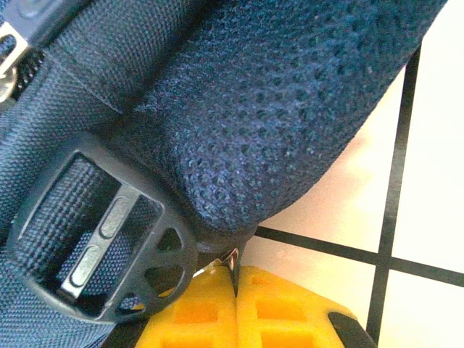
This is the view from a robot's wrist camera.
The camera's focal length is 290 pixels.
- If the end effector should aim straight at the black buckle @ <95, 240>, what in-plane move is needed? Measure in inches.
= left: 1.2 and up: 1.4
